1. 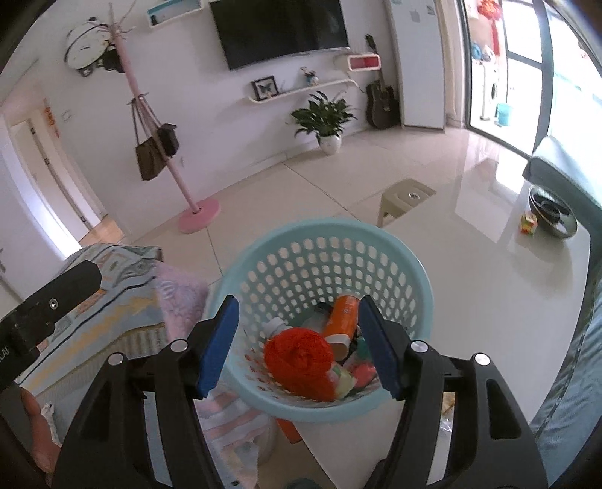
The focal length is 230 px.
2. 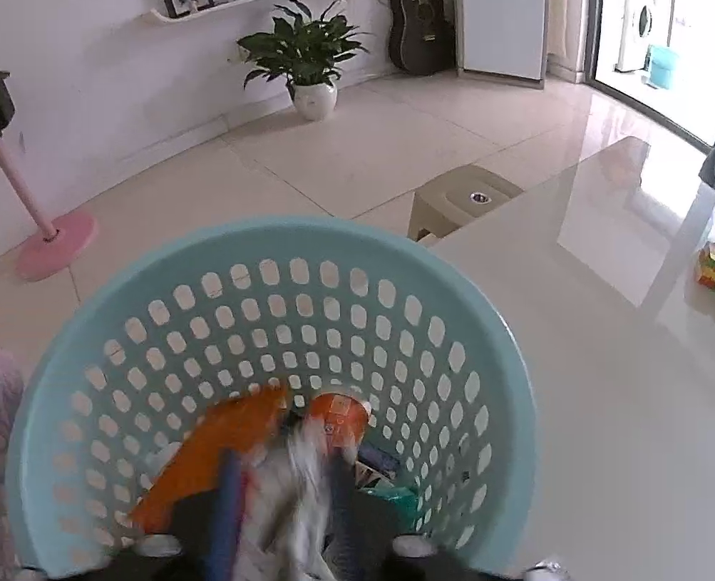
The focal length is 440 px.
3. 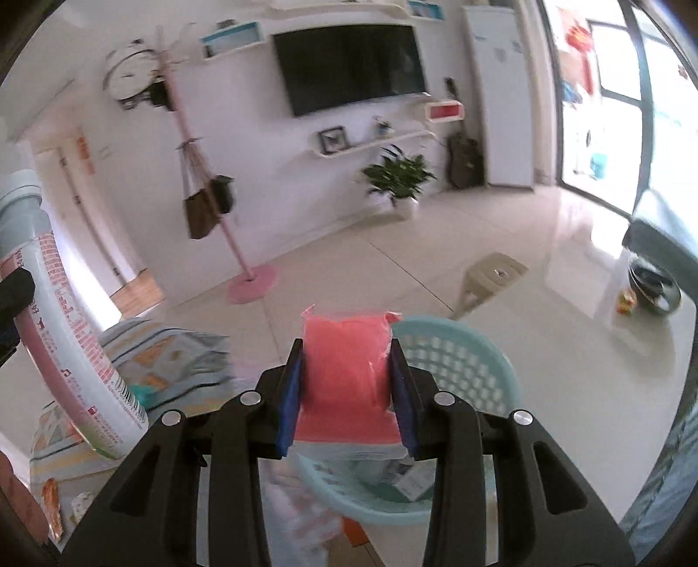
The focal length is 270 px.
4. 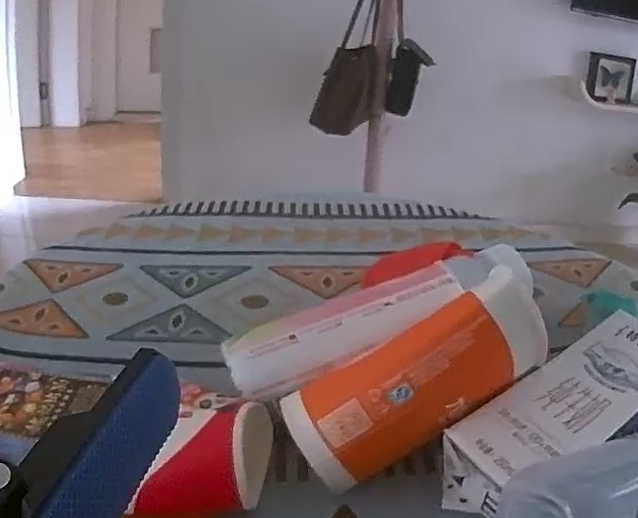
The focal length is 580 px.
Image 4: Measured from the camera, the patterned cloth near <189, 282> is 416 mm away.
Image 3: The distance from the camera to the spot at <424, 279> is 1377 mm.
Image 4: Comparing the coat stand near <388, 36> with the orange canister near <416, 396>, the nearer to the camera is the orange canister.
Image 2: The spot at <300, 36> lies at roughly 1512 mm from the camera.
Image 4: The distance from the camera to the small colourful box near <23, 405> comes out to 268 mm.
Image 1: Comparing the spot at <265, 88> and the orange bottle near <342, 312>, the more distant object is the spot at <265, 88>.
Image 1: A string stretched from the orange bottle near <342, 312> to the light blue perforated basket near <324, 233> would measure 139 mm.
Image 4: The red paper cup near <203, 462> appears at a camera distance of 228 mm.
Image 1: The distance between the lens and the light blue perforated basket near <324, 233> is 336 mm.
